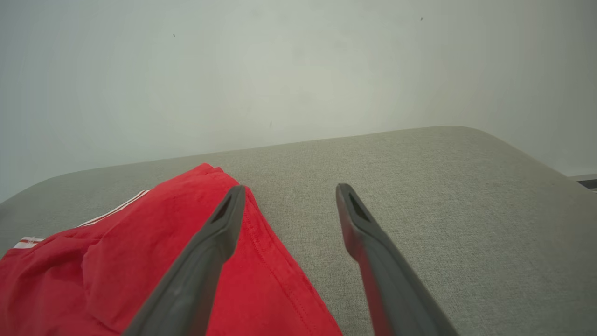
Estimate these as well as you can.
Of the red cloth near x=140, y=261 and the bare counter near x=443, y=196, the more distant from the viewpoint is the bare counter.
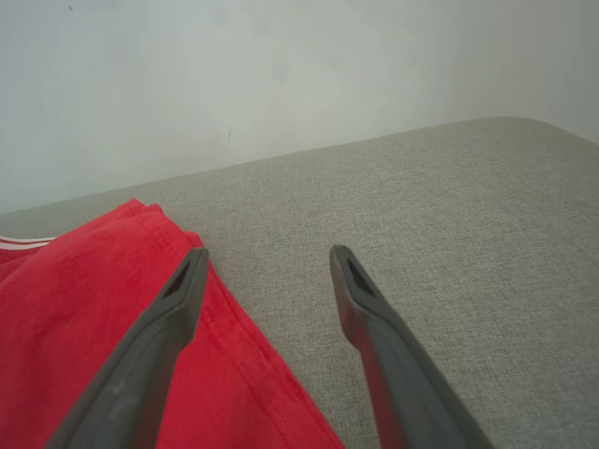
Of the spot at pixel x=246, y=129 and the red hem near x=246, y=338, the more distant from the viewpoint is the spot at pixel x=246, y=129.
